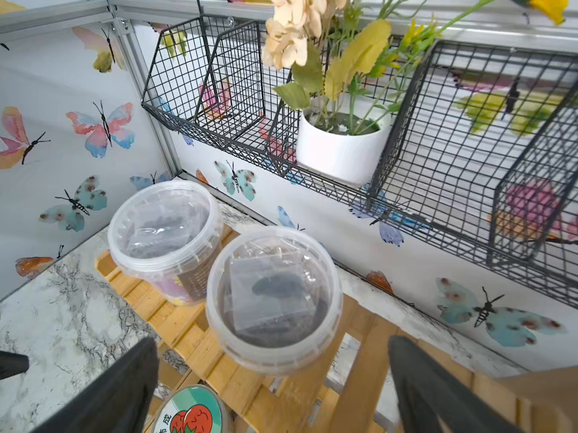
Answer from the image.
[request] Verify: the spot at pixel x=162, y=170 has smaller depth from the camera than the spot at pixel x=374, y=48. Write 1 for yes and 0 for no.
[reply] 0
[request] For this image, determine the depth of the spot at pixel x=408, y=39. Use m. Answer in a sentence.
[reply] Its depth is about 0.228 m.
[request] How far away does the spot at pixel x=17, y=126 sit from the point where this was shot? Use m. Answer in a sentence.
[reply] The depth is 0.422 m.
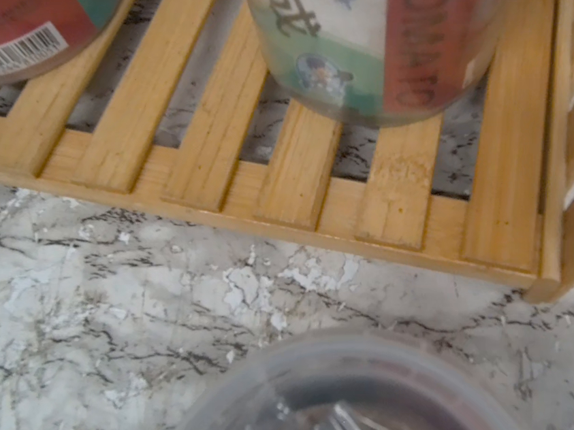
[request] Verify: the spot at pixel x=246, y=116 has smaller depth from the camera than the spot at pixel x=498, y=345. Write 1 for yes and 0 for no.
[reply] 0
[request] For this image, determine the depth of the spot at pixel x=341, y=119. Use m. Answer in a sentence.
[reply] Its depth is about 0.148 m.
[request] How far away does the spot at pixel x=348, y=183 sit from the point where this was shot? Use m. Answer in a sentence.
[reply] The depth is 0.142 m.
